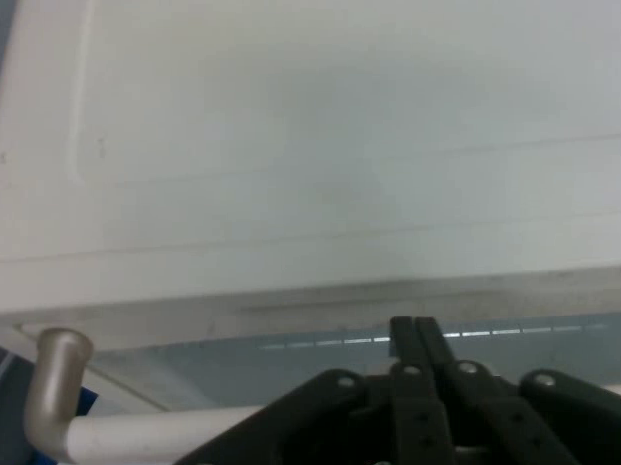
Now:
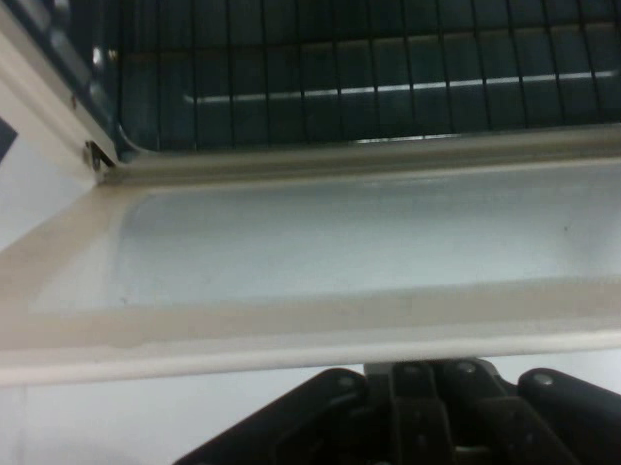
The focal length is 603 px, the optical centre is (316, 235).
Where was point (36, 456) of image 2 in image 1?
out of view
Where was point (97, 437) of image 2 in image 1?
out of view
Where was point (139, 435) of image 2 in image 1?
out of view
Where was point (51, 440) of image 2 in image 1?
out of view
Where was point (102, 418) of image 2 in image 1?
out of view
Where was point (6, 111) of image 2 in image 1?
[130, 407]
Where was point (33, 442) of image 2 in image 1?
out of view
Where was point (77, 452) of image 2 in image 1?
out of view
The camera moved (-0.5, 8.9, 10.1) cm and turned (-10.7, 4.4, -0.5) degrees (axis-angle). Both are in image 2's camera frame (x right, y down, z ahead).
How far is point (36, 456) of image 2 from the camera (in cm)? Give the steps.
Match in image 1: out of view, so can't triangulate
Depth ≈ 33.6 cm
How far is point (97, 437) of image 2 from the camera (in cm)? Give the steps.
Match in image 1: out of view, so can't triangulate
Depth ≈ 33.8 cm
